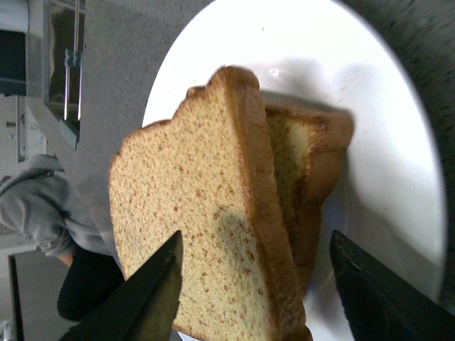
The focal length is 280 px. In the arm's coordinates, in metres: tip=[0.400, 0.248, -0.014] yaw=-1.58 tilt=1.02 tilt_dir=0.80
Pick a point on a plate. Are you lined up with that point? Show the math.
Plate: at (311, 51)
Where the gripper would land if it went straight down: (250, 237)
Offset right in the picture ~ 0.009 m
Offset up in the picture ~ 0.076 m
Picture right, in the arm's axes = (cos(yaw), sin(yaw)) = (cos(-1.58), sin(-1.58)) = (-0.009, -1.000)
Picture up, in the arm's axes = (-sin(yaw), cos(yaw)) = (1.000, -0.009)
Move = offset right * picture right + offset up * picture up = 0.009 * (-0.009, -1.000) + 0.076 * (1.000, -0.009) = (0.076, -0.010) m
Target = tip + move = (0.400, 0.248) + (0.076, -0.010) = (0.476, 0.238) m
Length of the move = sqrt(0.076**2 + (-0.010)**2) = 0.077 m
Lined up (within 0.02 m)? 0.077 >= 0.02, so no
